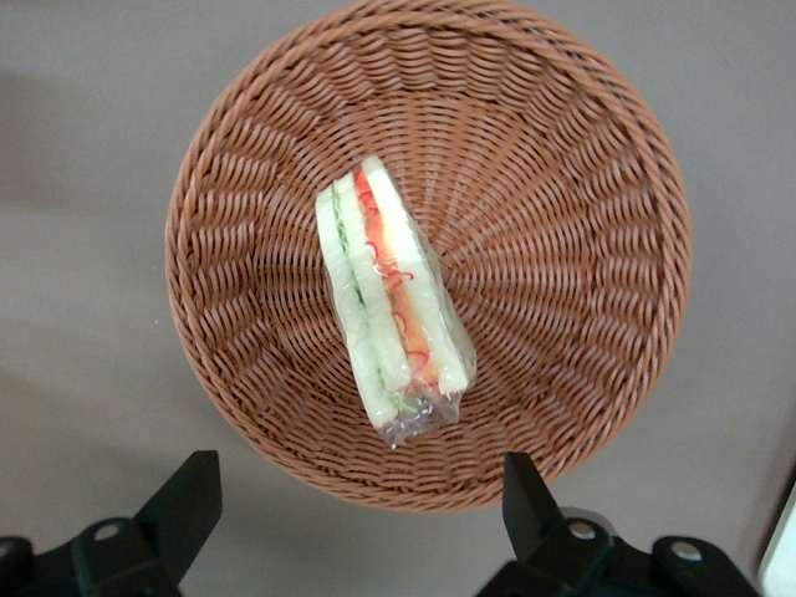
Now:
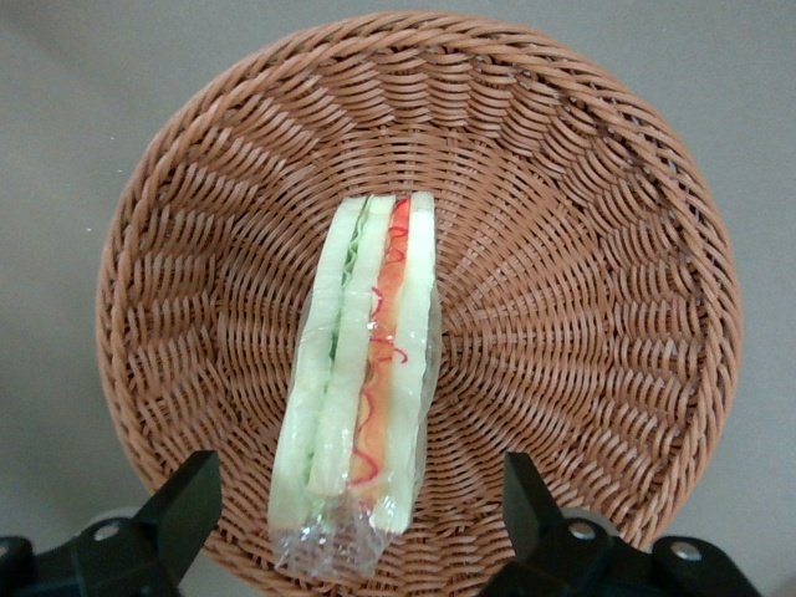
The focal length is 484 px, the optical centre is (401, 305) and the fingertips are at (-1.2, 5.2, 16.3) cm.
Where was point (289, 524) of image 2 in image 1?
[386, 420]
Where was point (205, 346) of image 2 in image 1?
[280, 359]
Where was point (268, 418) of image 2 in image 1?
[352, 388]
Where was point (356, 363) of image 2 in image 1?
[379, 296]
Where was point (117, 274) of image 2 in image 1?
[192, 334]
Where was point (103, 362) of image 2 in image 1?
[216, 400]
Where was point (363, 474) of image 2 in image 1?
[419, 362]
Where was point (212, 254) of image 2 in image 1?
[248, 289]
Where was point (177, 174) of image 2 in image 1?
[194, 242]
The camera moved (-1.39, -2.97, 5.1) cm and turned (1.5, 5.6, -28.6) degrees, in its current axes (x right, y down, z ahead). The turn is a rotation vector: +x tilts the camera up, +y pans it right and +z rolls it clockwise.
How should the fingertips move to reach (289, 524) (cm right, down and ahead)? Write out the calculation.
In image 1: (386, 420)
Lens distortion: small
With the camera's turn undone = (386, 420) rotated by (-1.5, -5.6, 28.6) degrees = (282, 401)
Disparity in y = 401 − 524 = -123 px
Pixels from centre = 401 − 305 = 96 px
Depth = (focal length × move down − pixels from centre × move ahead) / disparity = (484 × (-2.97) − 96 × 5.1) / (-123) = (-1437.48 − 489.6) / (-123) = -1927.08 / (-123) = 15.7 cm
Right of the camera = (x − centre x) × depth / focal length = (289 − 401) × 15.7 / 484 = -3.6 cm
Down from the camera = (y − centre y) × depth / focal length = (524 − 305) × 15.7 / 484 = 7.1 cm
Offset = (right, down, depth) − fingertips = (-3.6, 7.1, 15.7) − (-1.2, 5.2, 16.3) = (-2.4, 1.9, -0.6) cm
Between the fingers? maybe
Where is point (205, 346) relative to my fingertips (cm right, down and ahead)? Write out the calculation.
In image 1: (280, 359)
Lens distortion: small
With the camera's turn undone = (280, 359) rotated by (-1.5, -5.6, 28.6) degrees = (215, 295)
Disparity in y = 295 − 346 = -51 px
Pixels from centre = 295 − 305 = -10 px
Depth = (focal length × move down − pixels from centre × move ahead) / disparity = (484 × (-2.97) − (-10) × 5.1) / (-51) = (-1437.48 − (-51)) / (-51) = -1386.48 / (-51) = 27.2 cm
Right of the camera = (x − centre x) × depth / focal length = (205 − 401) × 27.2 / 484 = -11.0 cm
Down from the camera = (y − centre y) × depth / focal length = (346 − 305) × 27.2 / 484 = 2.3 cm
Offset = (right, down, depth) − fingertips = (-11.0, 2.3, 27.2) − (-1.2, 5.2, 16.3) = (-9.8, -2.9, 10.9) cm
Between the fingers? no
